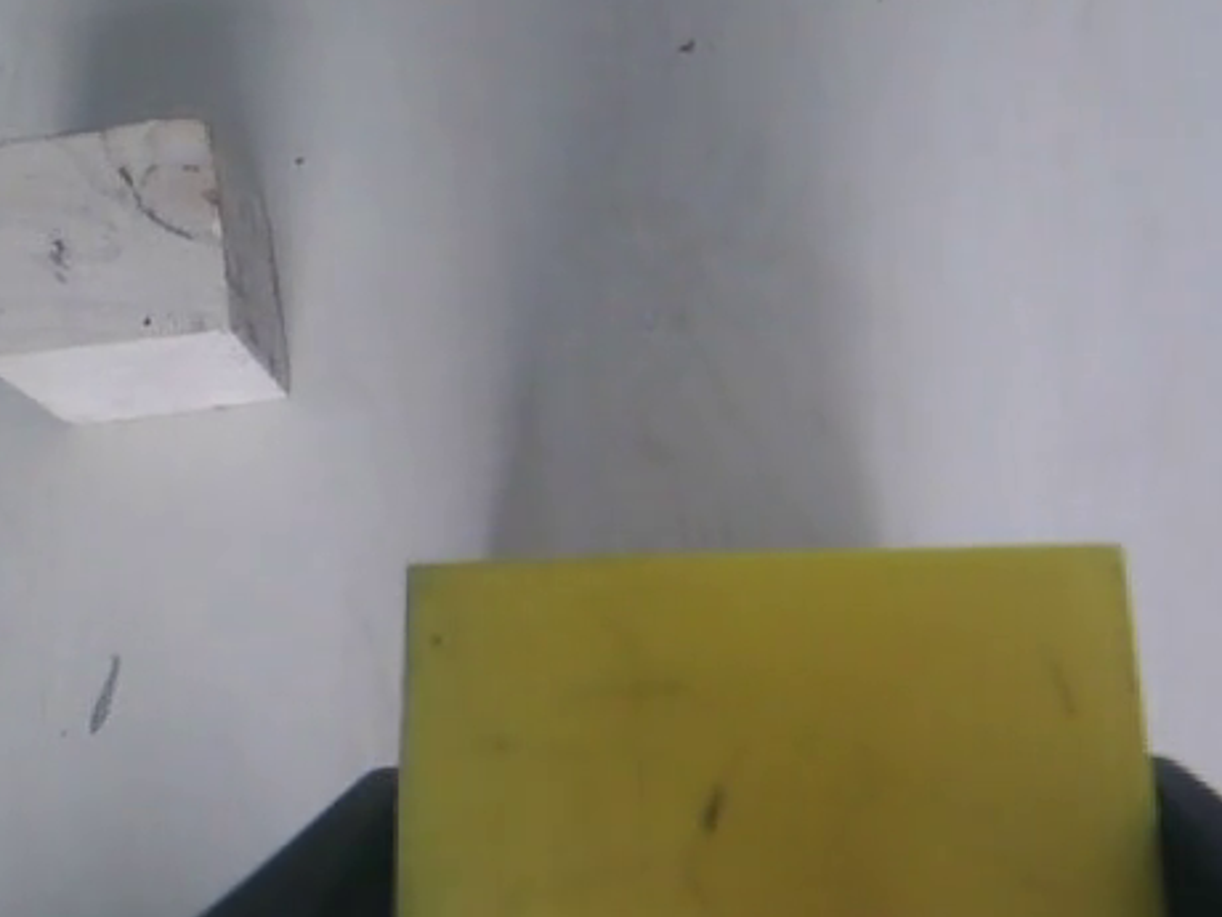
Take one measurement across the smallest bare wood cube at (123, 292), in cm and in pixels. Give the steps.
Actual size ≈ 5.2 cm
Opposite edges: (102, 134), (140, 415)
Size in the image = sqrt((140 - 102)^2 + (415 - 134)^2) = 284 px
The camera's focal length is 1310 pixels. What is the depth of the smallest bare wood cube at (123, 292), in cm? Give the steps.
Depth = focal length * actual size / size in the image = 1310 * 5.2 / 284 = 24.0 cm
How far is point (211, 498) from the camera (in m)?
0.253
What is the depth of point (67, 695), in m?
0.241
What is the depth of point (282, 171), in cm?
27.2
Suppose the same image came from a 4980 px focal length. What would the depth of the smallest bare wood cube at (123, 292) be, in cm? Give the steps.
Depth = focal length * actual size / size in the image = 4980 * 5.2 / 284 = 91.2 cm
